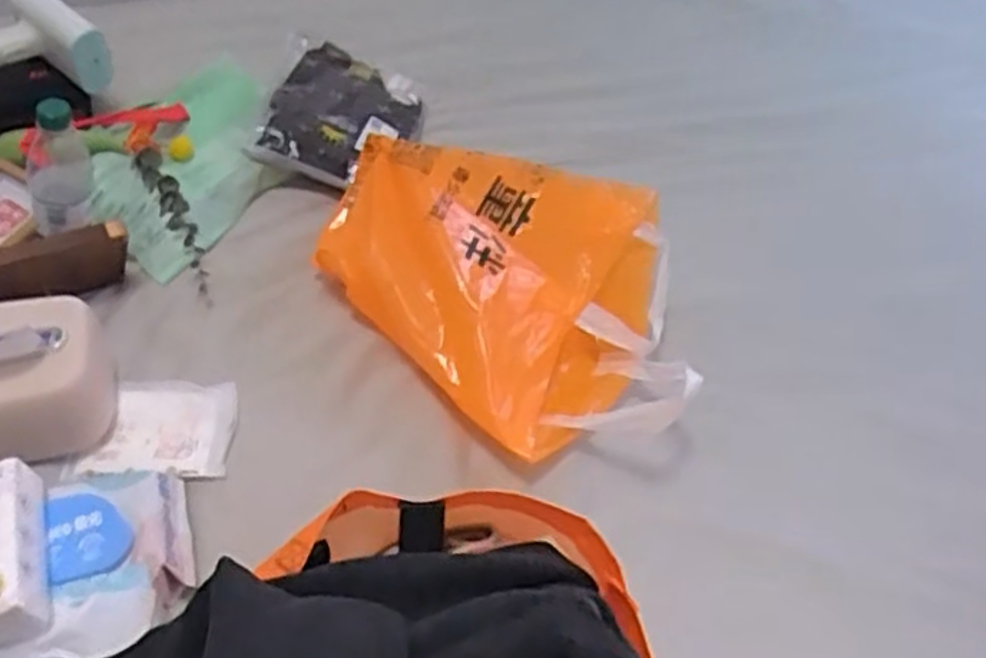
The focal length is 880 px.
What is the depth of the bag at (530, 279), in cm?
86.0
